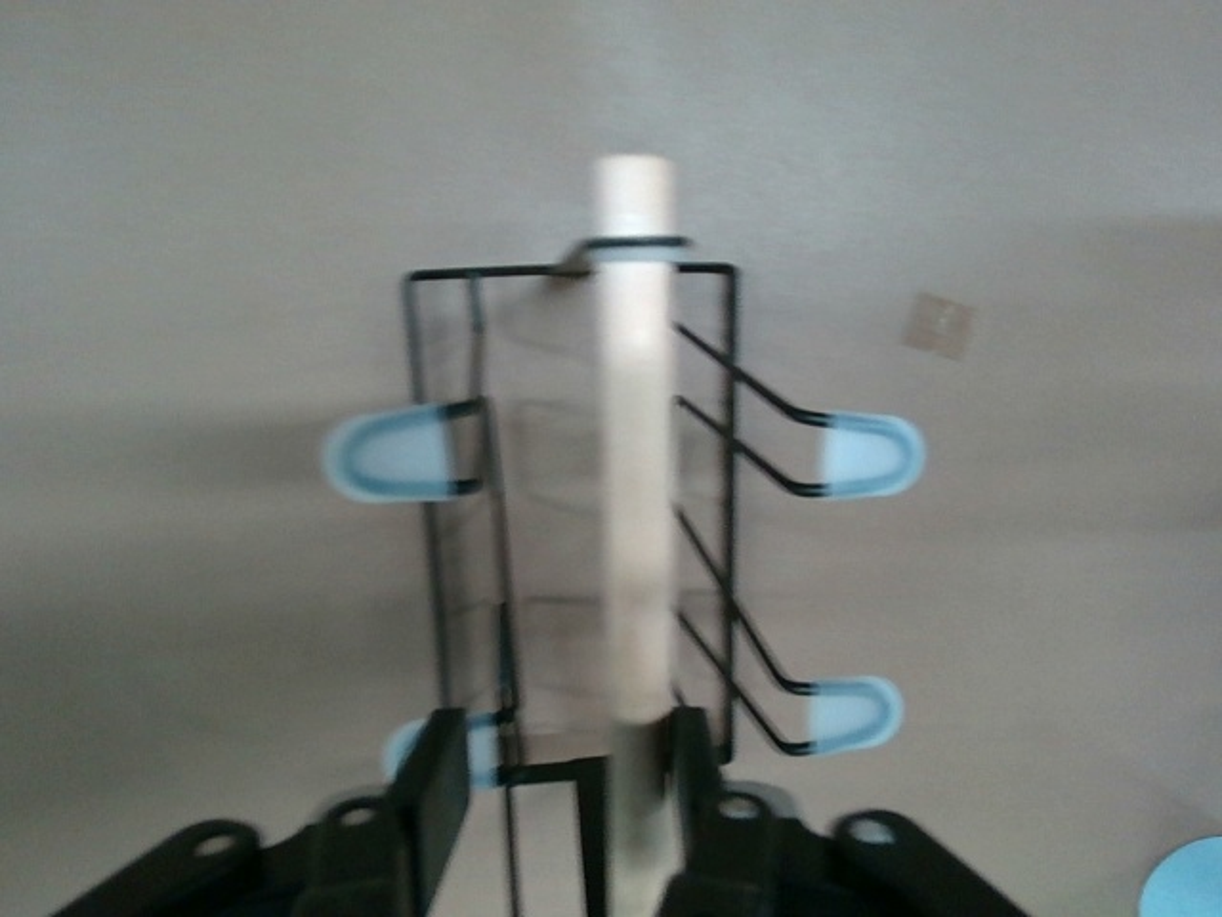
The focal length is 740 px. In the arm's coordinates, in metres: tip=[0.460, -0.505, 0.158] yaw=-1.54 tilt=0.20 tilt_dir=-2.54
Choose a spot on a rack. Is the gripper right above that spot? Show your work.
Rack: at (575, 537)
Going straight down, the gripper lands at: (552, 516)
Error right in the image ~ 0.010 m
Error up in the image ~ -0.010 m
Image right, in the arm's axes = (cos(yaw), sin(yaw)) = (cos(-1.54), sin(-1.54)) = (0.031, -1.000)
Image up, in the arm's axes = (-sin(yaw), cos(yaw)) = (1.000, 0.031)
Move = error right * image right + error up * image up = 0.010 * (0.031, -1.000) + (-0.010) * (1.000, 0.031) = (-0.010, -0.010) m
Goal = tip + move = (0.460, -0.505) + (-0.010, -0.010) = (0.450, -0.515) m
Length of the move = sqrt((-0.010)**2 + (-0.010)**2) = 0.014 m
Lined up (within 0.02 m)? 0.014 < 0.02, so yes
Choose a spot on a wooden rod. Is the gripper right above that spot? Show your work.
Wooden rod: at (631, 461)
Going straight down, the gripper lands at: (552, 516)
Error right in the image ~ 0.014 m
Error up in the image ~ 0.066 m
Image right, in the arm's axes = (cos(yaw), sin(yaw)) = (cos(-1.54), sin(-1.54)) = (0.031, -1.000)
Image up, in the arm's axes = (-sin(yaw), cos(yaw)) = (1.000, 0.031)
Move = error right * image right + error up * image up = 0.014 * (0.031, -1.000) + 0.066 * (1.000, 0.031) = (0.066, -0.012) m
Goal = tip + move = (0.460, -0.505) + (0.066, -0.012) = (0.526, -0.517) m
Length of the move = sqrt(0.066**2 + (-0.012)**2) = 0.067 m
Lined up (within 0.02 m)? 0.067 >= 0.02, so no
